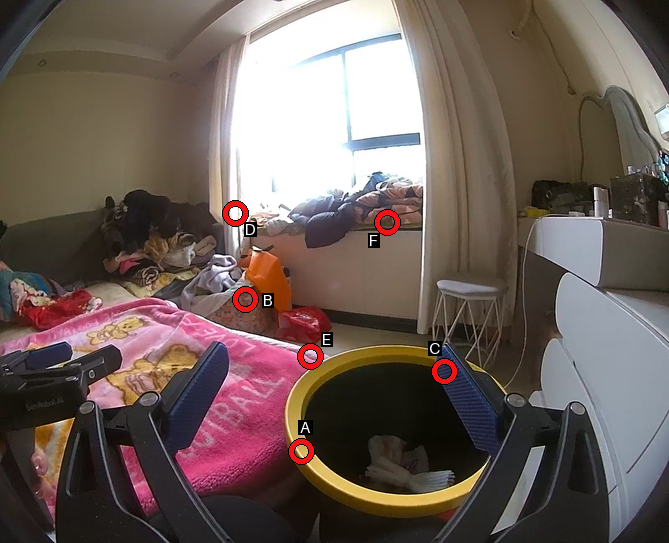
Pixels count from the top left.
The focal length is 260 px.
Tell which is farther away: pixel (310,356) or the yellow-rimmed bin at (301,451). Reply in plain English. Pixel (310,356) sits farther back.
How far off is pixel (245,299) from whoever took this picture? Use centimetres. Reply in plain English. Around 152.7 centimeters.
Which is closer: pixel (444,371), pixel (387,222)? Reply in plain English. Pixel (444,371) is in front.
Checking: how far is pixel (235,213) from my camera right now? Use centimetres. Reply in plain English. I'd estimate 188.3 centimeters.
